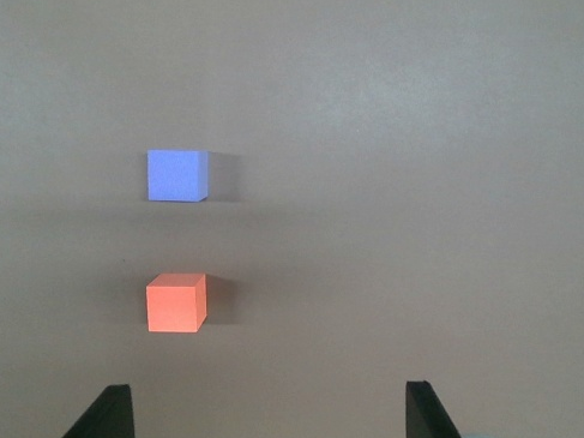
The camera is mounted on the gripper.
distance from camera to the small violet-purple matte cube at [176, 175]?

556 millimetres.

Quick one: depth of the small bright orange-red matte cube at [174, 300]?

584 millimetres.

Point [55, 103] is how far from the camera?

608 millimetres.

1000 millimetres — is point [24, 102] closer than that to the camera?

Yes.

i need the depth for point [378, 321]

641 millimetres.

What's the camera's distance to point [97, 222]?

633 millimetres.

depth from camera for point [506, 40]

571 millimetres.

